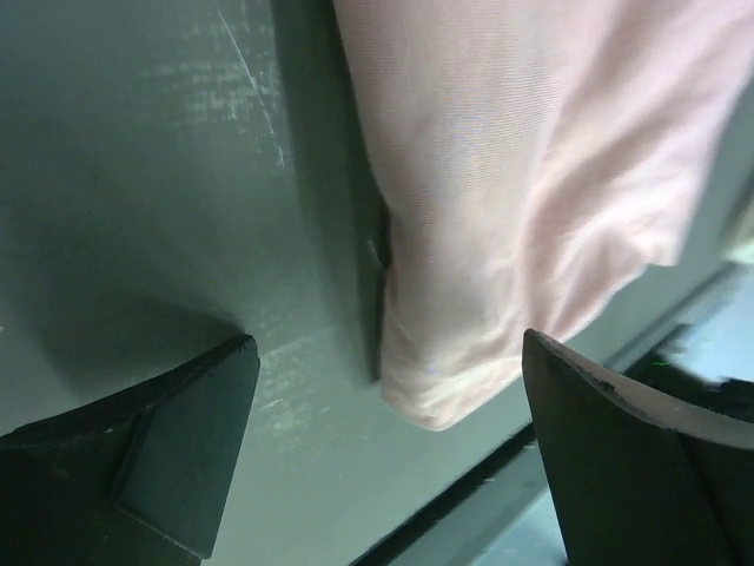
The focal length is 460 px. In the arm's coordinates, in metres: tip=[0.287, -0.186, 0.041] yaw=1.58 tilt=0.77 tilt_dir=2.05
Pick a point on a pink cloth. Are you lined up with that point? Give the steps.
Pink cloth: pixel (543, 132)
Where the gripper would land, going straight down: (334, 305)
Gap right in the image ≈ 0.049 m
Gap up in the image ≈ 0.062 m
Image right, in the arm's axes = (cos(yaw), sin(yaw)) = (cos(1.58), sin(1.58)) = (-0.009, 1.000)
Image up, in the arm's axes = (-sin(yaw), cos(yaw)) = (-1.000, -0.009)
Move = gap right × image right + gap up × image up = 0.049 × (-0.009, 1.000) + 0.062 × (-1.000, -0.009) = (-0.062, 0.048) m
Goal = tip + move = (0.287, -0.186) + (-0.062, 0.048) = (0.225, -0.138) m
Length of the move = √((-0.062)² + 0.048²) = 0.078 m
Lined up (within 0.02 m)? 0.078 ≥ 0.02, so no
